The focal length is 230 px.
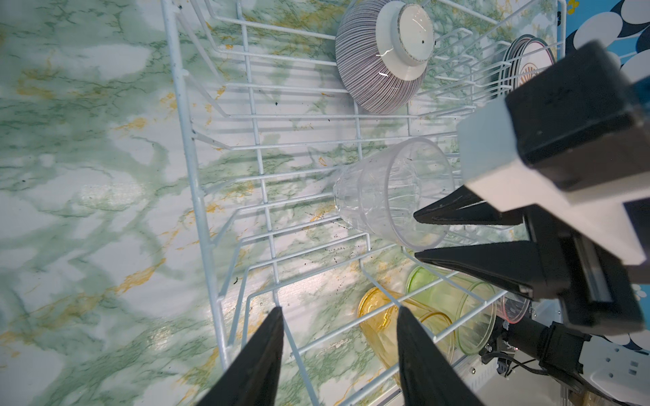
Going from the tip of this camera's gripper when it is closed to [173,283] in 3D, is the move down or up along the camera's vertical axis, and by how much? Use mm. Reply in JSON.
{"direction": "down", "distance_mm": 28}

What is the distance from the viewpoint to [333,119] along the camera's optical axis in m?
0.270

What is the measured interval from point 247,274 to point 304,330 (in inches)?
3.79

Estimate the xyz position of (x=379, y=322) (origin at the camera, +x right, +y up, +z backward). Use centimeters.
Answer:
(4.7, -14.5, -26.2)

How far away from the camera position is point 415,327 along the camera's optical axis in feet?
0.264

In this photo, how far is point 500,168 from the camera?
74 mm

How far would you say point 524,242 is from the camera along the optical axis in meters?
0.130

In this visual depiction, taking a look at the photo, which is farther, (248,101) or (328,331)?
(328,331)

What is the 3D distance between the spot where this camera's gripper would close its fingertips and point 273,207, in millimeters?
165

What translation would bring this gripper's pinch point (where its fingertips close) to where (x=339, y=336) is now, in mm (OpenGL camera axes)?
(1, -126, -195)

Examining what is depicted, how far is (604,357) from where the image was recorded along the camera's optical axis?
1.166ft

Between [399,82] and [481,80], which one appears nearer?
[399,82]

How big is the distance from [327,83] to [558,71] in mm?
223

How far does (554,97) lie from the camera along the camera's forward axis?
0.227 feet

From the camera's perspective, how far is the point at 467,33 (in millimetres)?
384

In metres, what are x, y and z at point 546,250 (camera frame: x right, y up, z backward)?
(0.109, -0.031, -0.120)

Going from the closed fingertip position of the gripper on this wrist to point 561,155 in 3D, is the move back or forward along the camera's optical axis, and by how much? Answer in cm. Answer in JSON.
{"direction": "back", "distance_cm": 2.9}

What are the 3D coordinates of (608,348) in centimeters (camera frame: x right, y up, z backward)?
(42.5, -24.0, -36.1)

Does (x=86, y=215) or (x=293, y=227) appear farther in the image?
(x=293, y=227)

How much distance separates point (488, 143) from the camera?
0.080 meters

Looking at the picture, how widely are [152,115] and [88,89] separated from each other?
0.039 metres

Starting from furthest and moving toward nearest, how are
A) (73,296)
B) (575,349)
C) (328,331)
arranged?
(575,349) → (328,331) → (73,296)

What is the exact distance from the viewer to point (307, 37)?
0.249m

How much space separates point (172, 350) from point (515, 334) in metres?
0.579

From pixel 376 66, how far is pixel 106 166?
0.779 ft

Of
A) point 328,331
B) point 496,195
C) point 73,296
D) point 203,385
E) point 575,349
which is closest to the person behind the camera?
point 496,195

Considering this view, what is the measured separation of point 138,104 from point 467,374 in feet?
1.996
